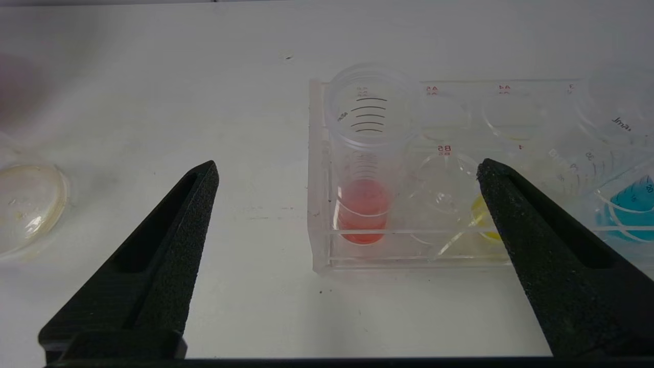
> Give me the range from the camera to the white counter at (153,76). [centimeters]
28 cm
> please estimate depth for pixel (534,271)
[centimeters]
9 cm
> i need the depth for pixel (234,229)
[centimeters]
22 cm
